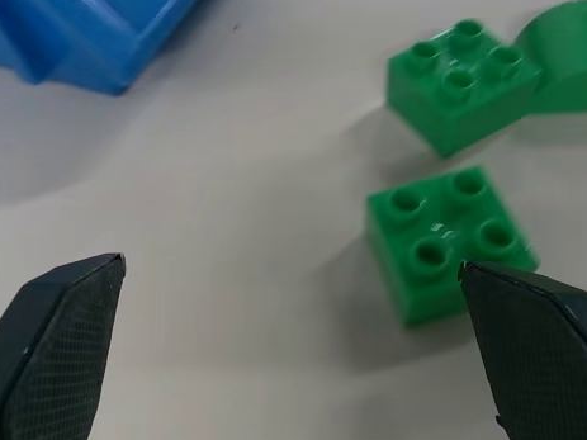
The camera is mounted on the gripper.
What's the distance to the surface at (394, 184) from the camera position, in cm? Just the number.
15.8
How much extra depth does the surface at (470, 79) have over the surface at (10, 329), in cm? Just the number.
9.0
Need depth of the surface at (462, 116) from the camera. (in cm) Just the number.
15.0
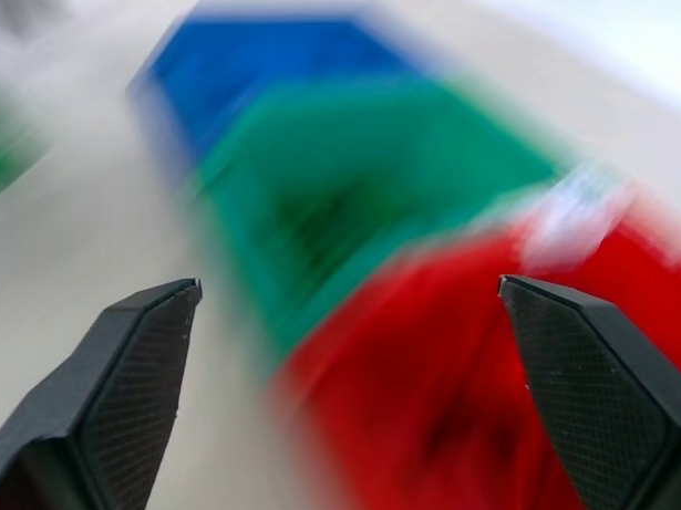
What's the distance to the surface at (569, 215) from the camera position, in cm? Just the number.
18.8
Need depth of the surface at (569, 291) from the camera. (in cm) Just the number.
8.4
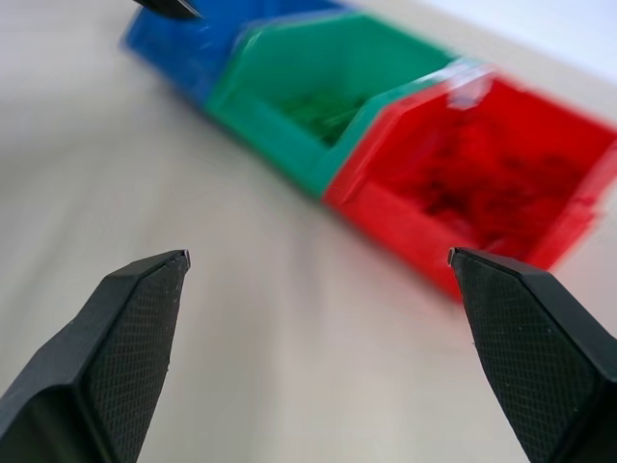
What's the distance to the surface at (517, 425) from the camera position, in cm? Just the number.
7.3
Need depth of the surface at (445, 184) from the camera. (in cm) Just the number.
25.7
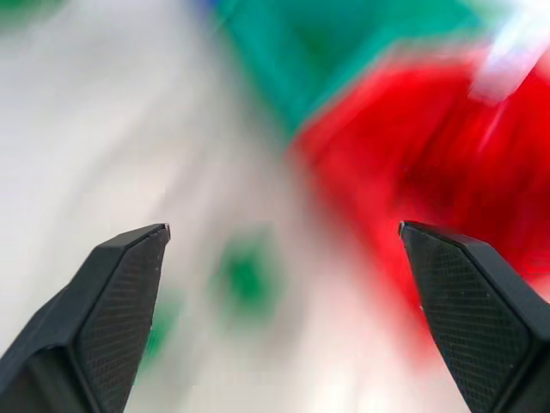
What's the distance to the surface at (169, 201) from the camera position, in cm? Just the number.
18.3
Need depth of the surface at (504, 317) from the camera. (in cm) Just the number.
6.1
